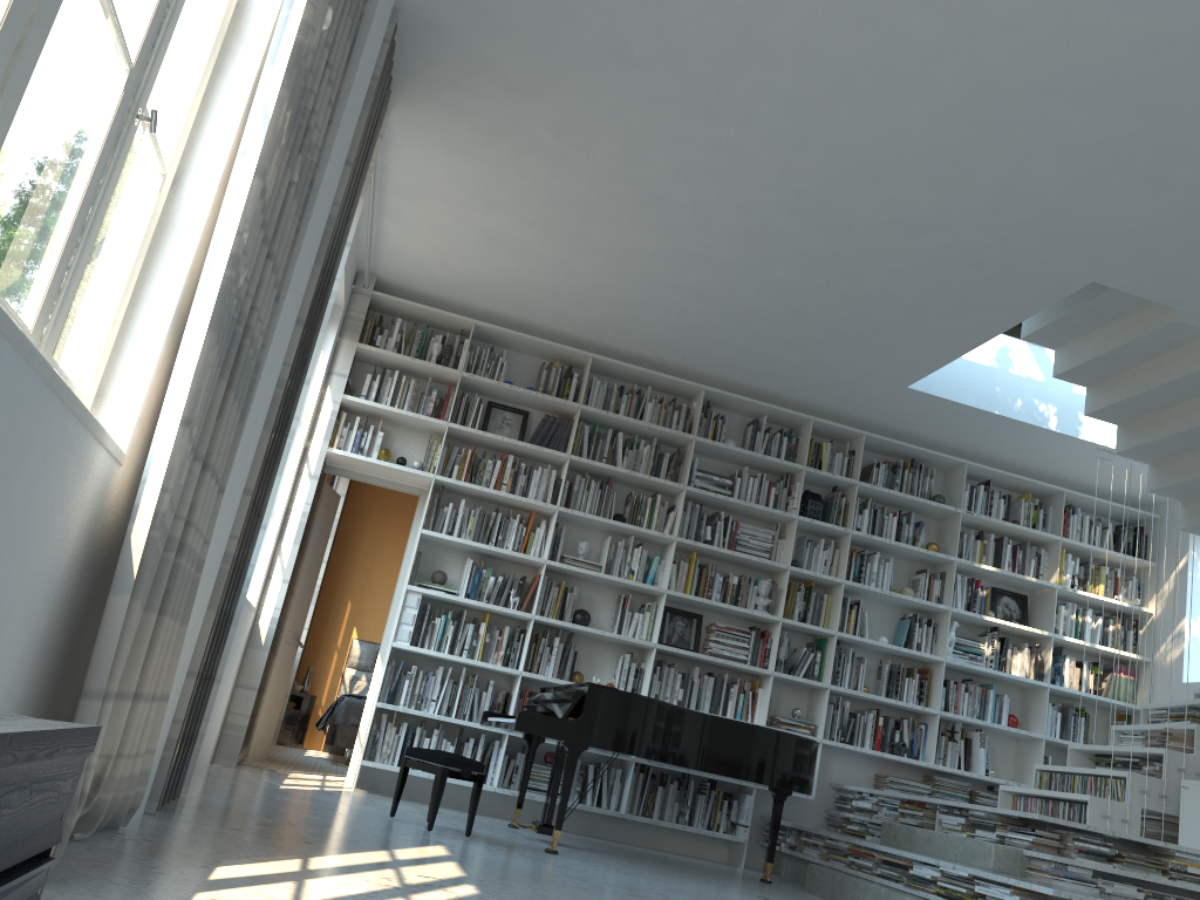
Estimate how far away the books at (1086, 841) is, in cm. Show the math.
Edge pixels: (1059, 841), (1113, 845)
True size ≈ 27.9 cm
Apparent size = sqrt((1113 - 1059)^2 + (845 - 841)^2) = 54 px
Focal length ≈ 1040 px
Depth = focal length * true size / apparent size = 1040 * 27.9 / 54 = 537.3 cm
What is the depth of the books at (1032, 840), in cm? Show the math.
Edge pixels: (995, 833), (1061, 846)
True size ≈ 33.8 cm
Apparent size = sqrt((1061 - 995)^2 + (846 - 833)^2) = 67 px
Depth = focal length * true size / apparent size = 1040 * 33.8 / 67 = 524.7 cm
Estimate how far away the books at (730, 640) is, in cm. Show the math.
Edge pixels: (705, 637), (748, 645)
True size ≈ 30.6 cm
Apparent size = sqrt((748 - 705)^2 + (645 - 637)^2) = 44 px
Depth = focal length * true size / apparent size = 1040 * 30.6 / 44 = 723.3 cm
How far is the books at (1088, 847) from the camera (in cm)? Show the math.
Edge pixels: (1060, 841), (1116, 852)
True size ≈ 28.7 cm
Apparent size = sqrt((1116 - 1060)^2 + (852 - 841)^2) = 57 px
Depth = focal length * true size / apparent size = 1040 * 28.7 / 57 = 523.6 cm
